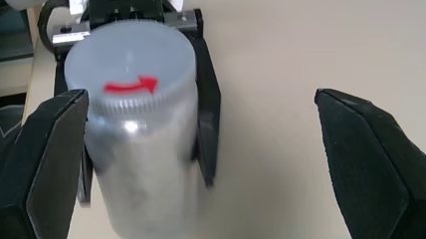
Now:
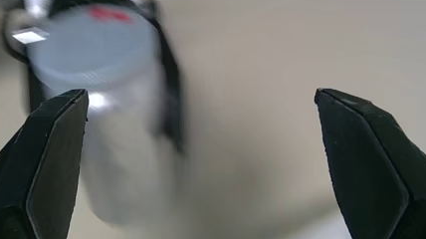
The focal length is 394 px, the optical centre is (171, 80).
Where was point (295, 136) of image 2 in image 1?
hidden
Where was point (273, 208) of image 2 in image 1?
[319, 237]
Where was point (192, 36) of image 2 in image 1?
[240, 41]
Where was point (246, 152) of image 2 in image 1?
[292, 171]
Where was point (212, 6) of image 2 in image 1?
[263, 11]
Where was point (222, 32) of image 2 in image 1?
[272, 39]
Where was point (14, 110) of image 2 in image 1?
hidden
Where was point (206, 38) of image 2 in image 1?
[255, 44]
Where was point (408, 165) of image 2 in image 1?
on the gripper
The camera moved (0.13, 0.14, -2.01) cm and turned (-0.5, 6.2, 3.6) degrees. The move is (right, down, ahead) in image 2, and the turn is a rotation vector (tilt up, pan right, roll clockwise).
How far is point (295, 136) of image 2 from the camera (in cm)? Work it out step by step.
Match in image 1: hidden, so can't triangulate
Depth ≈ 34.2 cm
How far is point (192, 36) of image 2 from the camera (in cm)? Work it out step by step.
Match in image 1: (240, 41)
Lens distortion: small
With the camera's turn undone = (240, 41) rotated by (0.5, -6.2, -3.6) degrees = (194, 35)
Parallax in x = 194 − 192 = 2 px, too small to triangulate
Depth ≈ 45.7 cm
